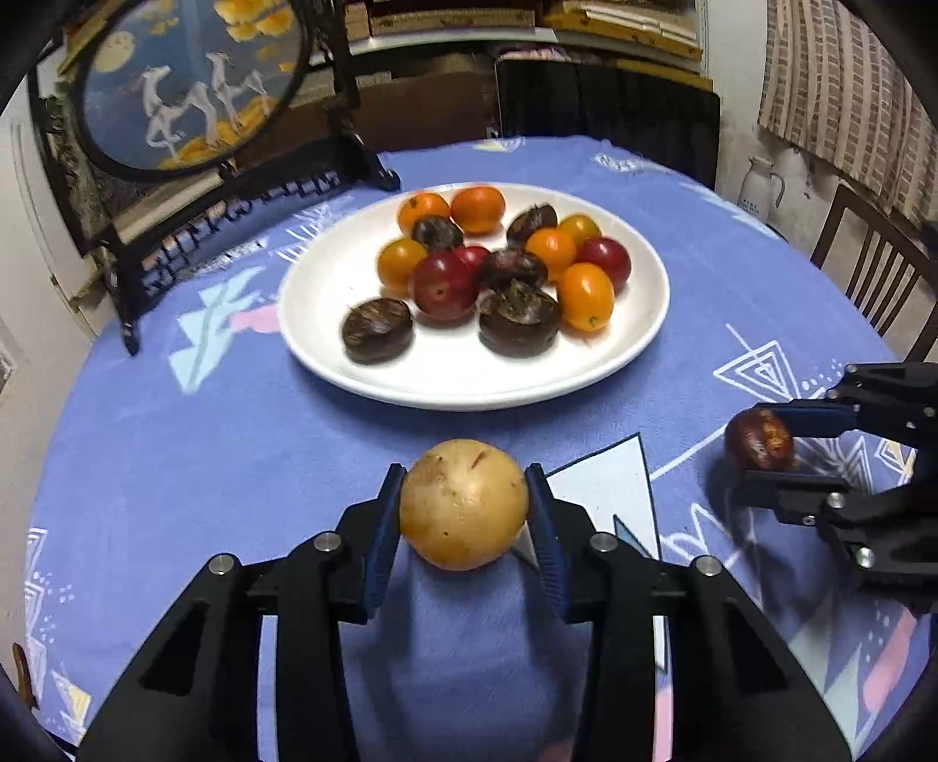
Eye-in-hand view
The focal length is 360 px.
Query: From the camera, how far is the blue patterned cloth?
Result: 0.18 m
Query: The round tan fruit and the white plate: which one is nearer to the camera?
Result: the round tan fruit
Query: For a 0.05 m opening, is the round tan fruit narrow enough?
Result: yes
